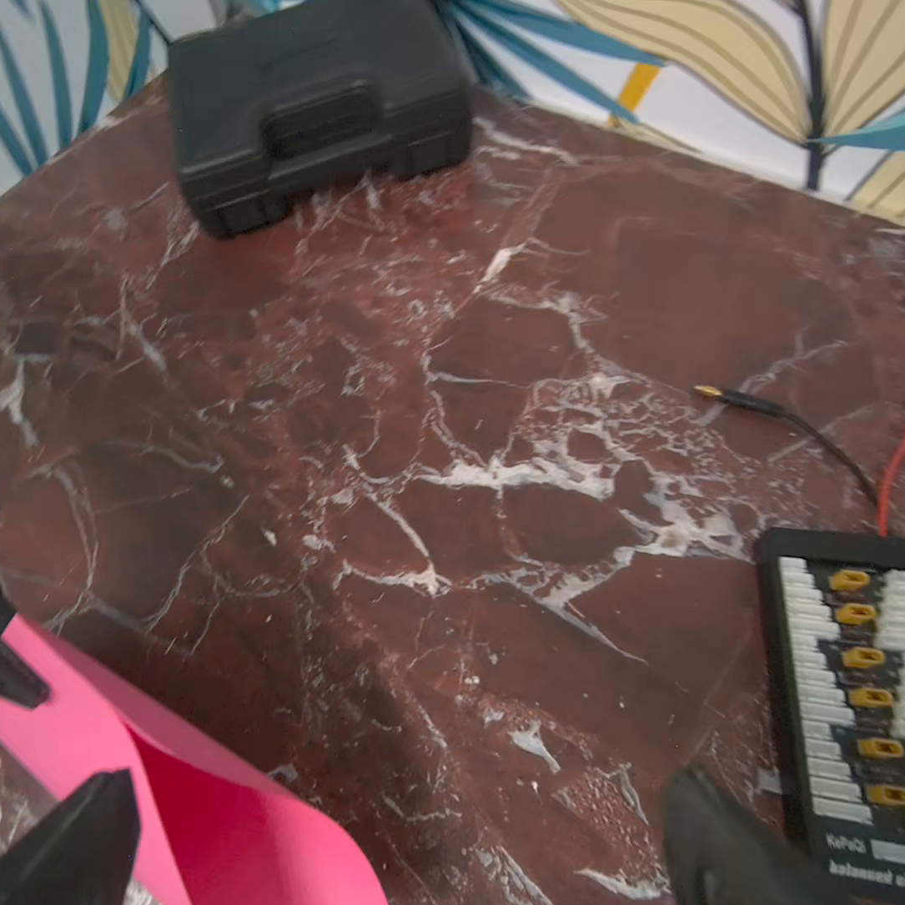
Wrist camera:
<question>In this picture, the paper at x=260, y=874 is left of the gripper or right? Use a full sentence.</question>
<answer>Aligning the TCP with the paper at x=260, y=874 requires a shift to the left.</answer>
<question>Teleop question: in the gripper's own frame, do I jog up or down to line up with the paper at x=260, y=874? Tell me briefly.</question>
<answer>You'd move down.</answer>
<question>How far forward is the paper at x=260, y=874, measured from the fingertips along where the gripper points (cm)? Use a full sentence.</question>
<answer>Only counting the approach direction, the paper at x=260, y=874 is forward of the fingertip plane by 6 cm.</answer>
